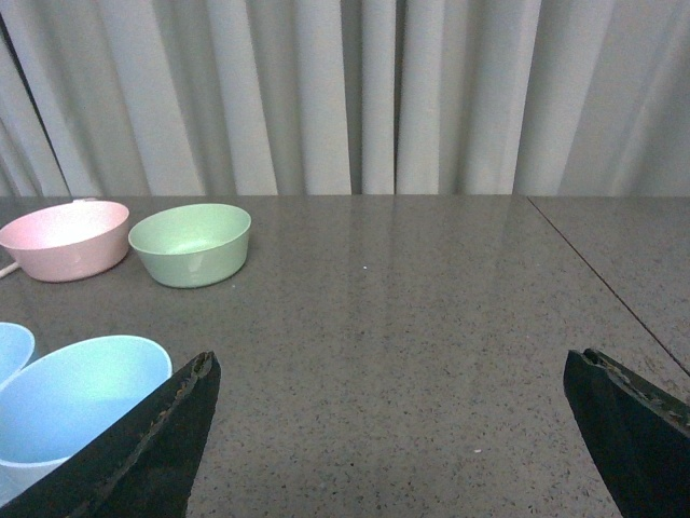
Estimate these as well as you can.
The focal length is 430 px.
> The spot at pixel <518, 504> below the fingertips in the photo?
Yes.
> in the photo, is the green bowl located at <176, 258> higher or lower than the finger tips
In the photo, the green bowl located at <176, 258> appears higher than the finger tips.
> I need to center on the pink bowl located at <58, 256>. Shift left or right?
The pink bowl located at <58, 256>? left.
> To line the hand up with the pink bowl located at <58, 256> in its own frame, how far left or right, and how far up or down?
Go 28.1 centimetres to the left and 12.6 centimetres down.
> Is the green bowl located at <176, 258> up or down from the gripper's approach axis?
The gripper should go down.
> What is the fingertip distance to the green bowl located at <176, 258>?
Something like 32.7 centimetres.
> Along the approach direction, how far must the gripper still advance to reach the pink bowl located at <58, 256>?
27.7 centimetres along the approach axis.
